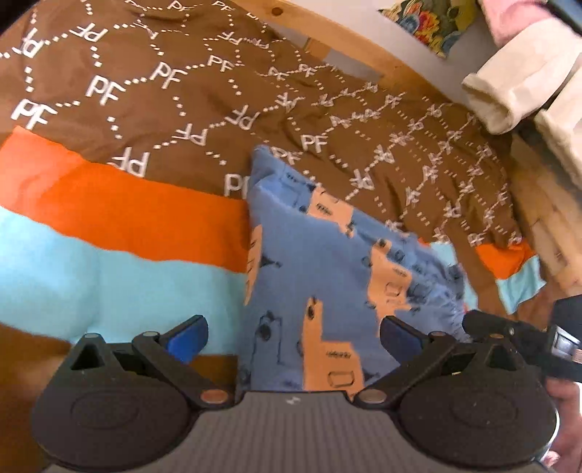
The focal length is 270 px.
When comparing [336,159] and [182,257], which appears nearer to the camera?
[182,257]

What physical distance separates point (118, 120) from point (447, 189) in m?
0.46

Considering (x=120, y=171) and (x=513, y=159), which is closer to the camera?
(x=120, y=171)

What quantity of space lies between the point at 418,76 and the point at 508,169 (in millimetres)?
343

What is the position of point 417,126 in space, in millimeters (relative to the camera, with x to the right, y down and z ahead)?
(248, -256, 463)

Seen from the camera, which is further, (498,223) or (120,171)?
(498,223)

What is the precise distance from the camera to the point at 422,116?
0.47 meters

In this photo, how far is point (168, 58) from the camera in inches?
7.72

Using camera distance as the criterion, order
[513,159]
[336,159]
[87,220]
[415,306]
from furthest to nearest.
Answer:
[513,159] > [336,159] > [415,306] > [87,220]

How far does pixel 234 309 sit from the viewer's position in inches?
6.50

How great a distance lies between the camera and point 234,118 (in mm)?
264

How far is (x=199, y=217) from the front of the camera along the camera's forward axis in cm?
19.3

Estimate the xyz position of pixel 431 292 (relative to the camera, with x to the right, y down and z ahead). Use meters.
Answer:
(0.123, 0.036, 0.218)

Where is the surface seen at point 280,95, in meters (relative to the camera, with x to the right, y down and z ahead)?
(-0.018, -0.196, 0.298)

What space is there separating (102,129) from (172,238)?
0.11 metres

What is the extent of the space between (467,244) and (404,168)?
0.16 m

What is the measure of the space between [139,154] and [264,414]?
0.21m

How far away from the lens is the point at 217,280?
0.17 metres

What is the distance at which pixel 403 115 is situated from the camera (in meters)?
0.47

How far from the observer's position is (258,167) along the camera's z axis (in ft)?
0.73

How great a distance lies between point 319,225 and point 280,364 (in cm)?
10.4

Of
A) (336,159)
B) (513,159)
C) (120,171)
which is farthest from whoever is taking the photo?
(513,159)

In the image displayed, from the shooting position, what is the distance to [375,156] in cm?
32.9
